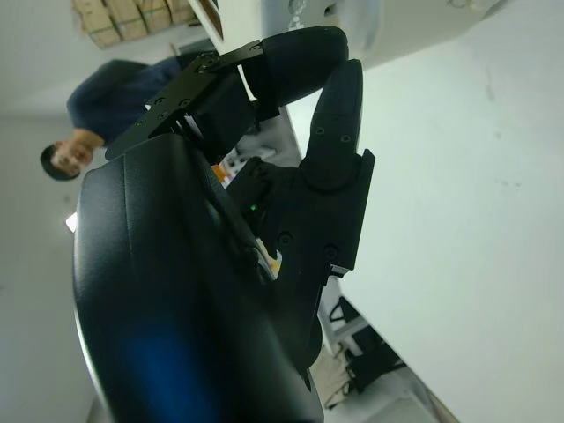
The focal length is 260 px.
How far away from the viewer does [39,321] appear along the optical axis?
89.47 inches

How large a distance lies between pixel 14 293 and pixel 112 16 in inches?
96.71

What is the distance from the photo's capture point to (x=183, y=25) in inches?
90.37

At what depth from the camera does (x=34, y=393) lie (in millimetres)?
2144

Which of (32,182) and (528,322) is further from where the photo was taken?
(32,182)

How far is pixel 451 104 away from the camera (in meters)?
0.214

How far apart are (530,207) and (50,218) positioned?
3272 mm

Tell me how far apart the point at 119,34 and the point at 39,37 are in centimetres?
59.9

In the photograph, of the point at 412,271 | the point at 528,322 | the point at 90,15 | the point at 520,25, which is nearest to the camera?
the point at 520,25

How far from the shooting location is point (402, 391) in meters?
1.537

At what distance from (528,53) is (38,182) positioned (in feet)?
10.962

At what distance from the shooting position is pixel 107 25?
209.8 cm

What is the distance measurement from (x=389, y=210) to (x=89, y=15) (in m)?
2.720

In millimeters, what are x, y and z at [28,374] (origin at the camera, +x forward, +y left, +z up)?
(2143, 2105, -1451)

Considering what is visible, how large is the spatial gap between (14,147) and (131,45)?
1453 millimetres

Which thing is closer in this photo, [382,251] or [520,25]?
[520,25]

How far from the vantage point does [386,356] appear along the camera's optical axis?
1.576m

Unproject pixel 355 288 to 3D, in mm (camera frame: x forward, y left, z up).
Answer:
(630, -193, -202)

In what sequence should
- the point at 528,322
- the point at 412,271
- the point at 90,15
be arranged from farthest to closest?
the point at 90,15, the point at 412,271, the point at 528,322

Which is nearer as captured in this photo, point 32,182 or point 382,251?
point 382,251

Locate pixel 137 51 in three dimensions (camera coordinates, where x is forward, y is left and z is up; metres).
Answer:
(2.372, 1.253, 1.396)

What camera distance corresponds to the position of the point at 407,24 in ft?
0.447

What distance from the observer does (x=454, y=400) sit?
416 mm
